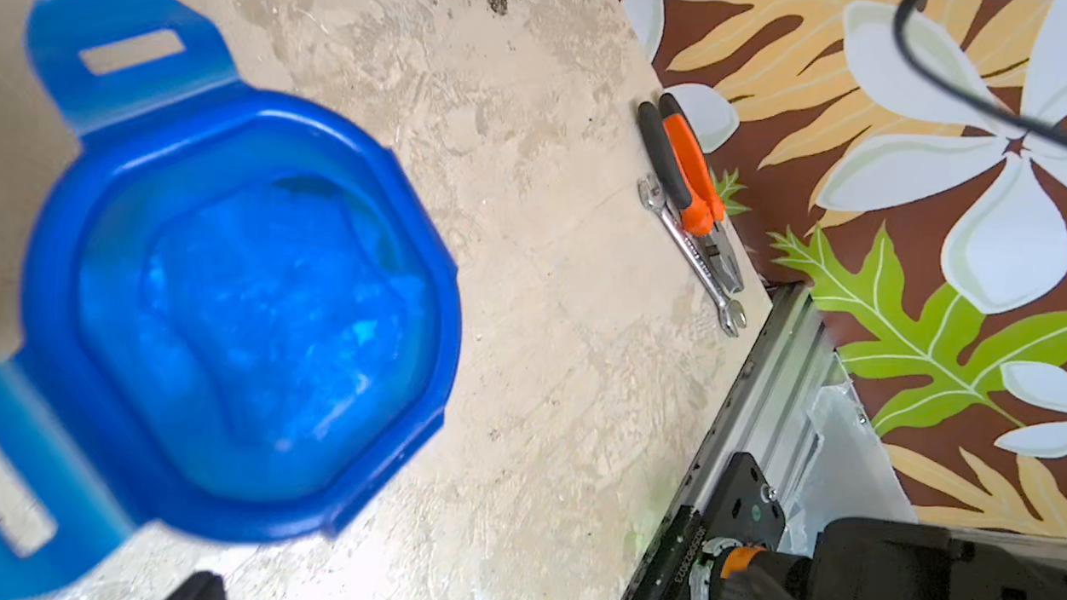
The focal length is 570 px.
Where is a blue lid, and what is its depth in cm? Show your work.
Pixel: (223, 386)
Edges: (23, 284), (437, 428)
Size in pixels = √((437 - 23)² + (428 - 284)²) = 438 px
Physical size ≈ 8.2 cm
Distance from the camera = focal length · physical size / size in pixels = 570 · 8.2 / 438 = 10.7 cm
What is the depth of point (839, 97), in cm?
47.6
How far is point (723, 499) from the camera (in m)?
0.41
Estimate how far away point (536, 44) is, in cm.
40.6
